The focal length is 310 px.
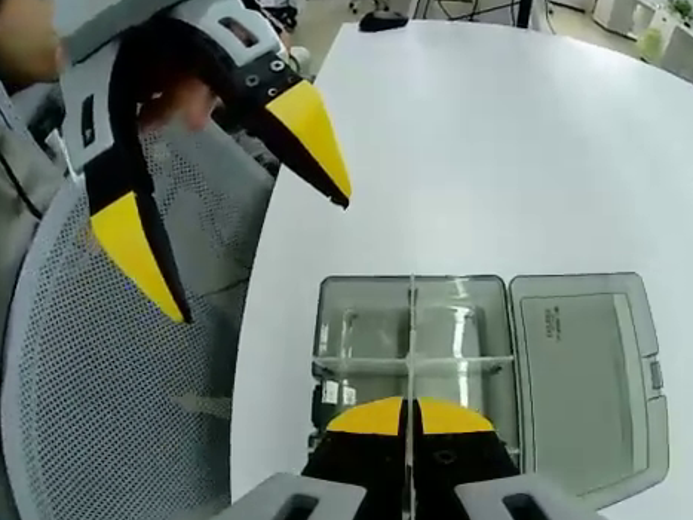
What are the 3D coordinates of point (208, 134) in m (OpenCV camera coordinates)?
(-0.133, -0.114, 0.256)

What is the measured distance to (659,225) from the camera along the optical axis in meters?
0.209

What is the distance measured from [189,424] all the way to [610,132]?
0.584 meters

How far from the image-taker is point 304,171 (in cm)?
11.6

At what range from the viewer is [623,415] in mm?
128

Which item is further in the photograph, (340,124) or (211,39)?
(340,124)

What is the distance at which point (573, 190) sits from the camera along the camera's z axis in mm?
249

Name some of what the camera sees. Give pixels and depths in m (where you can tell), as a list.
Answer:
- white desk [554,149]: 0.279 m
- grey mesh chair [109,403]

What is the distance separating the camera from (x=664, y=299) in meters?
0.174

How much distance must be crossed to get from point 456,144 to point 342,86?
0.196 metres

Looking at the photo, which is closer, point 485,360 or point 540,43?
point 485,360

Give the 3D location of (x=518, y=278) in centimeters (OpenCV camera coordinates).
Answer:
(10.9, 1.2, 17.8)

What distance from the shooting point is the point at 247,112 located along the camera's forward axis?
0.366ft

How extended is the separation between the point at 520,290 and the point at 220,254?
9.92 inches

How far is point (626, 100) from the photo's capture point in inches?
12.47

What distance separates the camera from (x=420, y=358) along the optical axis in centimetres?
20.0

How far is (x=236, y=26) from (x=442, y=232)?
8.43 inches

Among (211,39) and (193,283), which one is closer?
(211,39)
